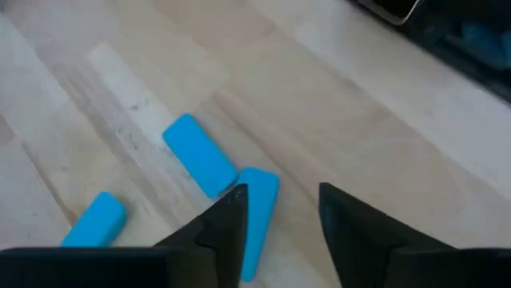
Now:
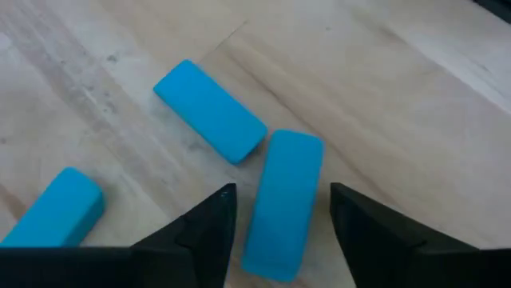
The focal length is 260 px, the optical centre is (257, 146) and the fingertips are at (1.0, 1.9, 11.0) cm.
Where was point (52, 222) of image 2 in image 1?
[92, 230]
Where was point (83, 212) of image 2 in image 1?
[111, 223]
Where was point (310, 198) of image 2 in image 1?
[267, 218]
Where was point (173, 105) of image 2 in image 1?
[174, 147]
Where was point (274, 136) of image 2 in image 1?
[243, 173]
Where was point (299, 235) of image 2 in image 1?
[255, 247]
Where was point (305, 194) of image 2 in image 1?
[262, 218]
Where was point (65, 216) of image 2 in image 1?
[100, 226]
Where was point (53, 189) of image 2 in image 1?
[95, 205]
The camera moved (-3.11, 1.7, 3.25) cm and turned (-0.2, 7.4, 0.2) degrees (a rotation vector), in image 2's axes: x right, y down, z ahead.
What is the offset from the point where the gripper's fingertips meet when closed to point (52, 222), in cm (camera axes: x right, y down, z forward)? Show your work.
Match in image 1: (92, 230)
Lens distortion: small
With the camera's turn undone = (92, 230) rotated by (0.2, -7.4, -0.2) degrees = (41, 238)
Parallax in y = 238 - 222 = 16 px
Pixels from centre = 238 - 146 = 92 px
Depth = (focal length * move down - pixels from centre * move ahead) / parallax = (260 * 1.7 - 92 * 3.25) / 16 = (442 - 299) / 16 = 143 / 16 = 8.9 cm
Right of the camera ~ -7.2 cm
Down from the camera ~ 2.7 cm
From the fingertips = (right, down, depth) - fingertips = (-7.2, 2.7, 8.9) - (1.0, 1.9, 11.0) = (-8.2, 0.8, -2.1) cm
If I closed now, would that point be between the fingertips? no
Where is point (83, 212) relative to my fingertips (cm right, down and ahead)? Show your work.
Match in image 1: (111, 223)
Lens distortion: small
With the camera's turn undone = (111, 223) rotated by (0.2, -7.4, -0.2) degrees = (64, 229)
Parallax in x = 64 - 83 = -19 px
Pixels from centre = 64 - 257 = -193 px
Depth = (focal length * move right - pixels from centre * move ahead) / parallax = (260 * (-3.11) - (-193) * 3.25) / (-19) = (-808.6 - (-627.25)) / (-19) = -181.35 / (-19) = 9.5 cm
Right of the camera = (x - centre x) * depth / focal length = (83 - 257) * 9.5 / 260 = -6.4 cm
Down from the camera = (y - centre y) * depth / focal length = (212 - 146) * 9.5 / 260 = 2.4 cm
From the fingertips = (right, down, depth) - fingertips = (-6.4, 2.4, 9.5) - (1.0, 1.9, 11.0) = (-7.4, 0.5, -1.5) cm
If I closed now, would that point be between the fingertips? no
